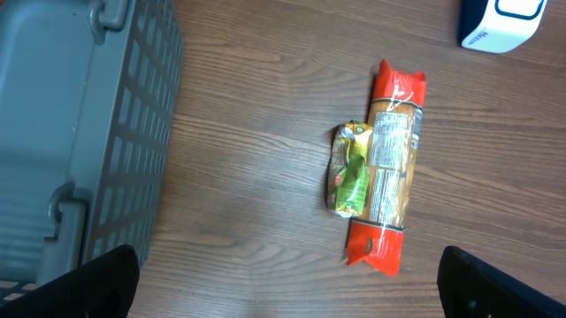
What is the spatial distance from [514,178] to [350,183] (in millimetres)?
302

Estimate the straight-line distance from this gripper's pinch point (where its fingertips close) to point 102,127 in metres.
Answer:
0.150

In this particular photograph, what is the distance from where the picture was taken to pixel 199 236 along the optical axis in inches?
16.22

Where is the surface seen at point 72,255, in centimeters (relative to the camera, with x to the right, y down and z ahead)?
(-11.2, 5.0, 15.0)

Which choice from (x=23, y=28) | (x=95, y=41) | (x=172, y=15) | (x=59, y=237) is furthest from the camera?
(x=23, y=28)

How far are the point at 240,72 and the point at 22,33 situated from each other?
0.305 m

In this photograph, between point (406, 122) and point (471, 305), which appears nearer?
point (471, 305)

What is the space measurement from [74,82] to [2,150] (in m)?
0.130

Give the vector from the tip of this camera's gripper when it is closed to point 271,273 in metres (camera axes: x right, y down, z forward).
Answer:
(-0.018, 0.132, 0.323)

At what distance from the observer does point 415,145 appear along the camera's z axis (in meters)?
0.417

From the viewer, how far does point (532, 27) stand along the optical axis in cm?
42.2

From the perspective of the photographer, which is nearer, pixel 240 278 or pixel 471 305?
pixel 471 305

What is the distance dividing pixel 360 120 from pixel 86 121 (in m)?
0.366

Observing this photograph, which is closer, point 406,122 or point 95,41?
point 95,41

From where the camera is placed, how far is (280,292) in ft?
1.369

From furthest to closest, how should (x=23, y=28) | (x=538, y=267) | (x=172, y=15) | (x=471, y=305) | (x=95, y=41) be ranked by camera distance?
(x=538, y=267), (x=23, y=28), (x=172, y=15), (x=95, y=41), (x=471, y=305)

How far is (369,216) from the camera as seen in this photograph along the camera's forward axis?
15.89 inches

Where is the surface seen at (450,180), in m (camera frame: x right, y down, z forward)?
(0.265, 0.033, 0.456)

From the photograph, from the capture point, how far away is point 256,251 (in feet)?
1.372

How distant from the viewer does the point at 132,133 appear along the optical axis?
232 millimetres

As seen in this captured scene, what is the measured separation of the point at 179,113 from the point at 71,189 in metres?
0.270

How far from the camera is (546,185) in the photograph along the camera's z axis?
18.60 inches

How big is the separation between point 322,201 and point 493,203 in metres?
0.284

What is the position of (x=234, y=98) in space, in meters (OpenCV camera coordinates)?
(-0.075, -0.092, 0.431)

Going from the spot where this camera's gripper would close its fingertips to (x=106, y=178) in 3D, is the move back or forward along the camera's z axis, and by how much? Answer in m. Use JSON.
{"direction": "forward", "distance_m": 0.093}

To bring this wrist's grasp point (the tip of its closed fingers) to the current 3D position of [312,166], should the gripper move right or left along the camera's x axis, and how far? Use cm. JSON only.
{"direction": "right", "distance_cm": 4.3}

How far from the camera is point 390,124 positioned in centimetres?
41.3
